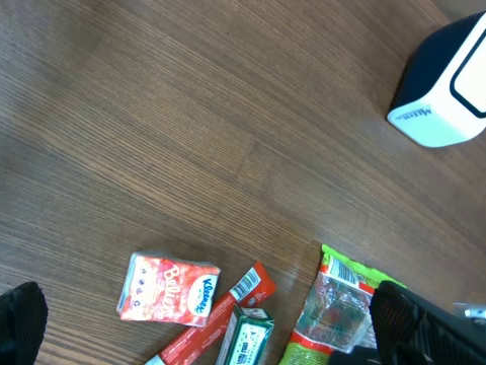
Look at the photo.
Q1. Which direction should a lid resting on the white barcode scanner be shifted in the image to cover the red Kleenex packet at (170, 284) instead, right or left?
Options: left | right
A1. left

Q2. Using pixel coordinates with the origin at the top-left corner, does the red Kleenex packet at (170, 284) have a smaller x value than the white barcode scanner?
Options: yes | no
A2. yes

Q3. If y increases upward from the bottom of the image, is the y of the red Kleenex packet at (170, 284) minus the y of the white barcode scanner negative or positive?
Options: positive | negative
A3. negative

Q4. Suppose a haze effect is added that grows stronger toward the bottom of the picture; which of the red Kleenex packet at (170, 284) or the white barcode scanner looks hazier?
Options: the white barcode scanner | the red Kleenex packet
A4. the red Kleenex packet

